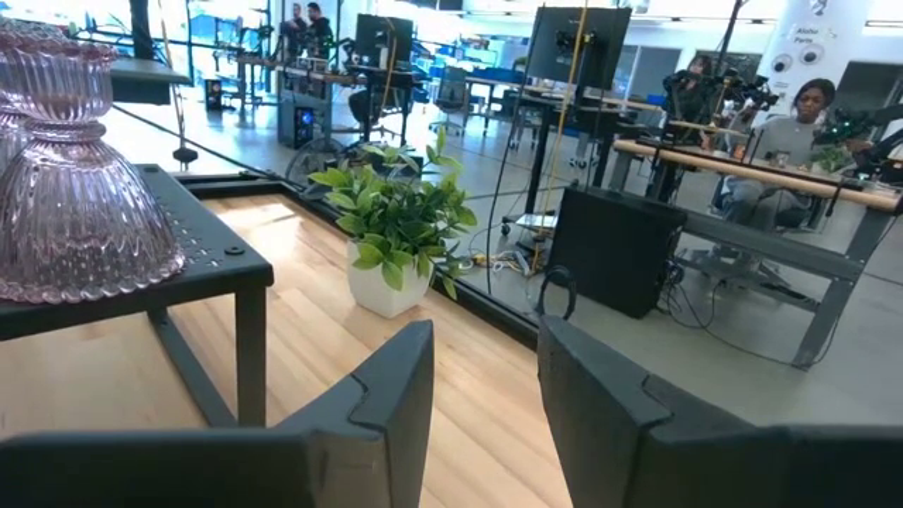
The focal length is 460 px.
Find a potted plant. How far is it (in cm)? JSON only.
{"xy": [405, 213], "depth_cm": 41.4}
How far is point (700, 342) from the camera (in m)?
2.29
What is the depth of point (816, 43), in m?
3.46
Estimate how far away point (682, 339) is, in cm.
229.9
